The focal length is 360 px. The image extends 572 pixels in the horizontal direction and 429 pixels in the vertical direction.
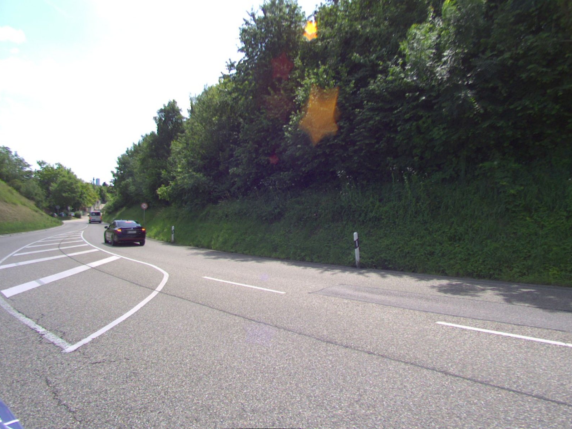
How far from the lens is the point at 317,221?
14.8 meters

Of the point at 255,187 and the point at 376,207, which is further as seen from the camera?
the point at 255,187

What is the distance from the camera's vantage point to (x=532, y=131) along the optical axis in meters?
11.3

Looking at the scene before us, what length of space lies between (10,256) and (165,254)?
6.97 metres

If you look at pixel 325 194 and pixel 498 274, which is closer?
pixel 498 274

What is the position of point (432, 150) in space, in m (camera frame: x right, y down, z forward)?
(5.04, -2.16, 12.63)

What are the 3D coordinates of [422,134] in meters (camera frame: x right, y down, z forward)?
(4.56, -2.62, 12.28)

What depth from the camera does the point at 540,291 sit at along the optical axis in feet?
26.8

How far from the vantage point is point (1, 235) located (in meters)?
29.2

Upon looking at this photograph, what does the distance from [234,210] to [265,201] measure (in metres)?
2.62

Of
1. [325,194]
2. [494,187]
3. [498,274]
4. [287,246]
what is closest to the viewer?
[498,274]

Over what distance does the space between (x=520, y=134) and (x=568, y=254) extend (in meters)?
3.96

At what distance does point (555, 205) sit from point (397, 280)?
455 cm

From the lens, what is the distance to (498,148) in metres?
12.2

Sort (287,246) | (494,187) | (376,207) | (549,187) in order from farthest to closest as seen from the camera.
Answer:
(287,246), (376,207), (494,187), (549,187)

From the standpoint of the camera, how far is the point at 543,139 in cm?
1169

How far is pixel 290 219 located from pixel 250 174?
12.2 feet

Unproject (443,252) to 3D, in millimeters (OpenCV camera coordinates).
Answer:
(4540, 1056, 10603)

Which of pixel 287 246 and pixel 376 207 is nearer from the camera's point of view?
pixel 376 207

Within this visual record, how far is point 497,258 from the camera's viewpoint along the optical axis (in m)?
9.60

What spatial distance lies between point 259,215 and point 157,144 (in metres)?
24.6

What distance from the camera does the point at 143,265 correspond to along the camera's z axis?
1271 cm

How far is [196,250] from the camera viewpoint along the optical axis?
796 inches
